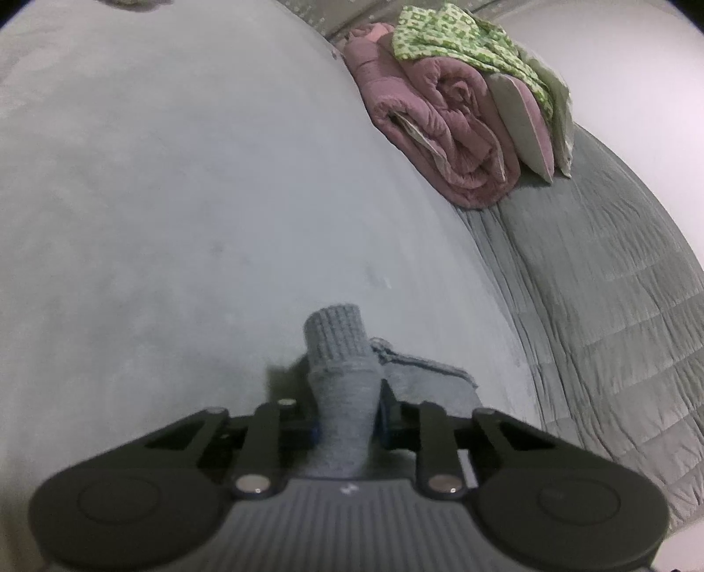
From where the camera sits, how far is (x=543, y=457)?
64 mm

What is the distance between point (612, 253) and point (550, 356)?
1.174 feet

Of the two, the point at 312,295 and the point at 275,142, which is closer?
the point at 312,295

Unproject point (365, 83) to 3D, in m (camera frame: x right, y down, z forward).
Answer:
(0.046, -0.582, 0.696)

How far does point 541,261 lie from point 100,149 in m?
0.920

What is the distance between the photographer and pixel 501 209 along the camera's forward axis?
0.897 m

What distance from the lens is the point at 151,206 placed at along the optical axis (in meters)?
0.123

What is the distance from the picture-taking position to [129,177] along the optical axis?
0.117m

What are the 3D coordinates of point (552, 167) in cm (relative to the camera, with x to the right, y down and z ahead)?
(63.5, -44.3, 80.2)

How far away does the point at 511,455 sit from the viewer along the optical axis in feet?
0.223

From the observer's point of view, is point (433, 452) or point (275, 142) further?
point (275, 142)

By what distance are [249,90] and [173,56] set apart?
88mm

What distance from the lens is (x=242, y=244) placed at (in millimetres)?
162

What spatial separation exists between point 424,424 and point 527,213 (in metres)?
0.956

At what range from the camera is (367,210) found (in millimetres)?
331

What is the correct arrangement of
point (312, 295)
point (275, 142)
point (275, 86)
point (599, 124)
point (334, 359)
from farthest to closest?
point (599, 124) > point (275, 86) > point (275, 142) > point (312, 295) > point (334, 359)

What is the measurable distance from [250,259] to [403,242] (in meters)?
0.244

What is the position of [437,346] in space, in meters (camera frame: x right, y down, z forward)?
(0.086, 0.035, 0.308)

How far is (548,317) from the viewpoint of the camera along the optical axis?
708 millimetres

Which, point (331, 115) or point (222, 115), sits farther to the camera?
point (331, 115)

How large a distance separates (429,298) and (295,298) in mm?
212

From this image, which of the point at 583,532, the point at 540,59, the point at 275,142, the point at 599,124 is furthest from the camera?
the point at 599,124

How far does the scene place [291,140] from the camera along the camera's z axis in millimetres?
267
